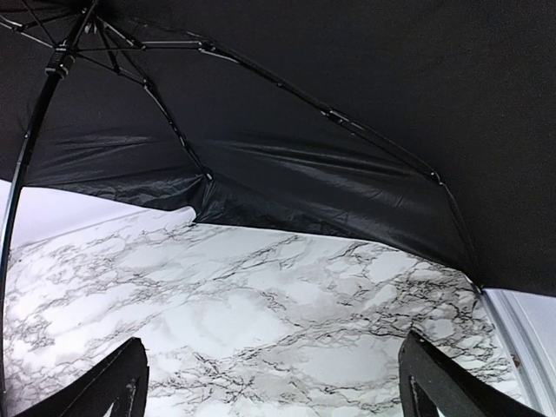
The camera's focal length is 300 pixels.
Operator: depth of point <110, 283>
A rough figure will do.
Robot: 0.42 m
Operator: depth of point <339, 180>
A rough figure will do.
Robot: 0.32 m
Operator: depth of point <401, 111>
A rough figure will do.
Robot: 0.18 m
